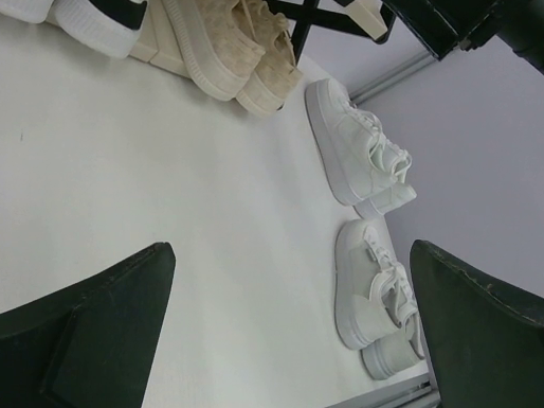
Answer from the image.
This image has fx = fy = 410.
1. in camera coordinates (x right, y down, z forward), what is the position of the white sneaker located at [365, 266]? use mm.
(123, 107, 654)
